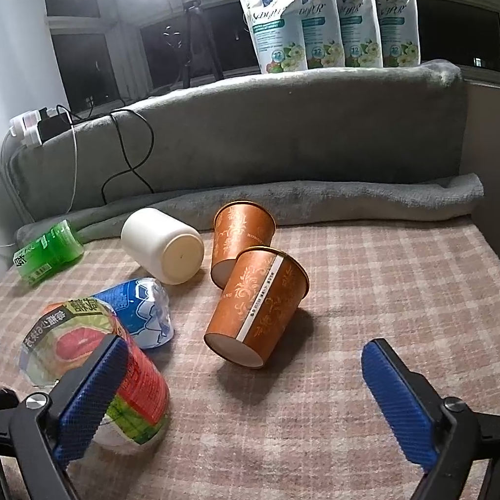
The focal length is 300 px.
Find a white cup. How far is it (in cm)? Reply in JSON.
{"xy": [162, 243], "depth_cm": 31.0}
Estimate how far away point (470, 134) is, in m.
0.32
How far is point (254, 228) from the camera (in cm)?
31.5
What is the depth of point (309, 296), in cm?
29.4
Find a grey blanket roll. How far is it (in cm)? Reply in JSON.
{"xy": [332, 143], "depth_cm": 37.9}
